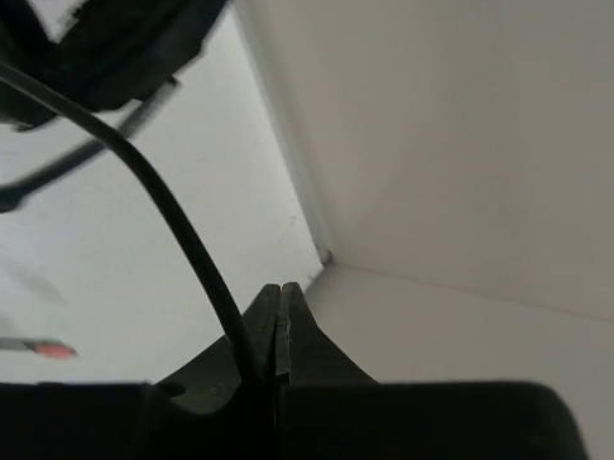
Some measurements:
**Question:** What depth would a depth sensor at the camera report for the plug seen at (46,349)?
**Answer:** In camera coordinates, the plug seen at (46,349) has a depth of 44.3 cm.

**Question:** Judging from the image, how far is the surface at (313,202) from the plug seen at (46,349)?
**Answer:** The distance of the surface at (313,202) from the plug seen at (46,349) is about 41.4 cm.

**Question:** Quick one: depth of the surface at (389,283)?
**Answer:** From the lens, the surface at (389,283) is about 75.1 cm away.

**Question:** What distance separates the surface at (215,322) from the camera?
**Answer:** In this image, the depth of the surface at (215,322) is roughly 61.0 cm.

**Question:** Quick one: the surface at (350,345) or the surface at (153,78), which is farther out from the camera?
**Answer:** Seen from the camera, of the surface at (153,78) and the surface at (350,345) the further one is the surface at (350,345).

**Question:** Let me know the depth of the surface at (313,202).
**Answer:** From the lens, the surface at (313,202) is about 74.3 cm away.

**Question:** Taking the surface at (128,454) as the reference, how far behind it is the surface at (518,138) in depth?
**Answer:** The range offset of the surface at (518,138) beyond the surface at (128,454) is 47.2 cm.

